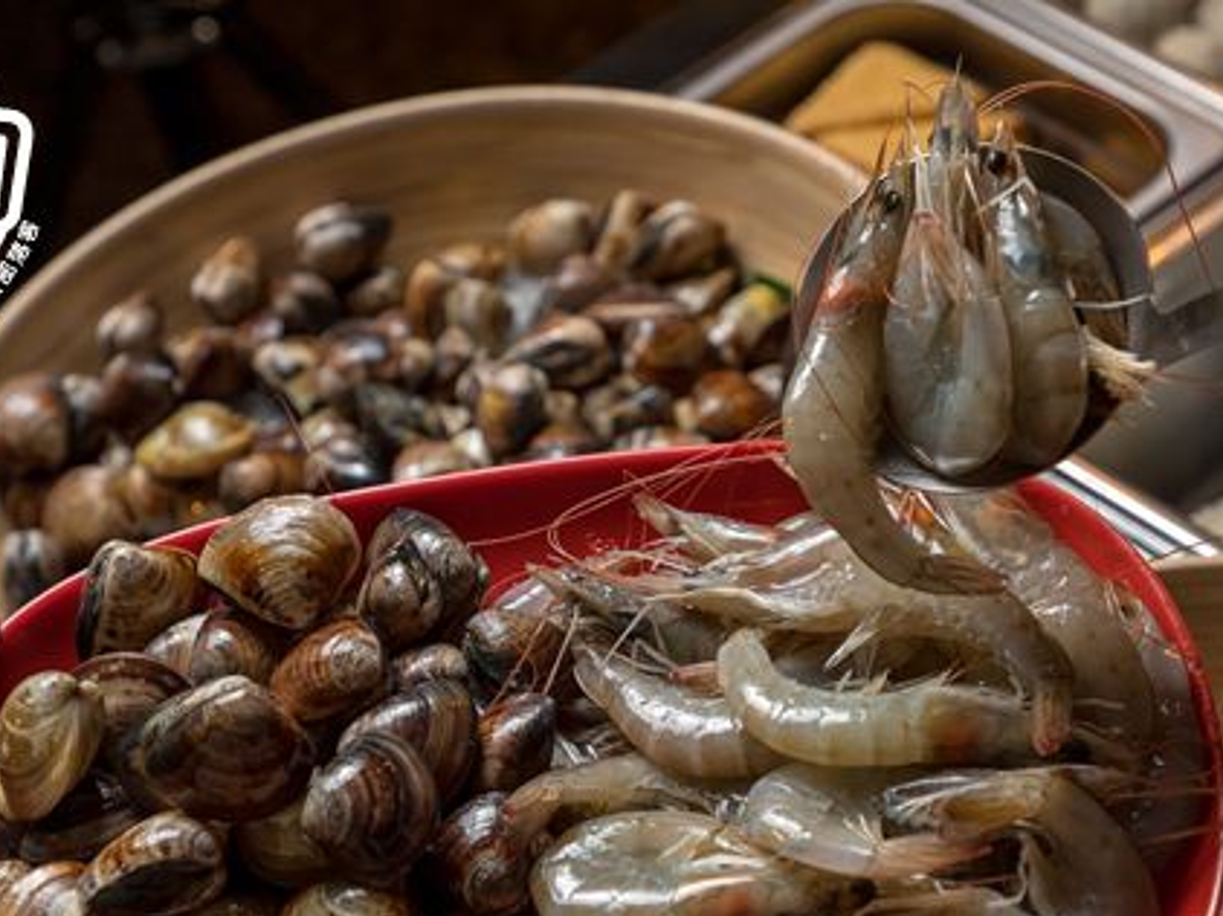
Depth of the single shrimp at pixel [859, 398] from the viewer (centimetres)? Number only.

61.1

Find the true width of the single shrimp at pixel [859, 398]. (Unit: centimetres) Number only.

2.1

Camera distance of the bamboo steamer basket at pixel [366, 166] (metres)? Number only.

0.956

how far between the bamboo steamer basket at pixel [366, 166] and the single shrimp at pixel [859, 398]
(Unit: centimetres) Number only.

38.4

